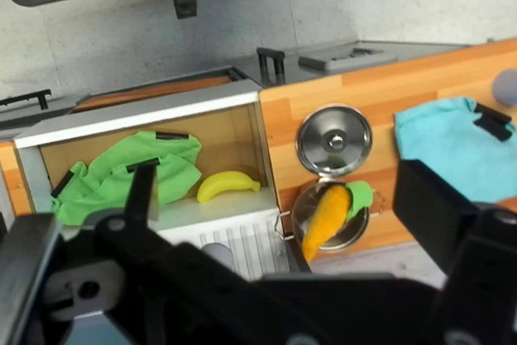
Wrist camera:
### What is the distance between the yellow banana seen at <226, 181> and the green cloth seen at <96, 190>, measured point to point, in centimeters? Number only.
19.8

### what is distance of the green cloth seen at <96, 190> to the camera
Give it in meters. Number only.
0.668

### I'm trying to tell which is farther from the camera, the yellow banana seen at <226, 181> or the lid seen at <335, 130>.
yellow banana

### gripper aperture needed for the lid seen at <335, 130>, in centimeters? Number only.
9.3

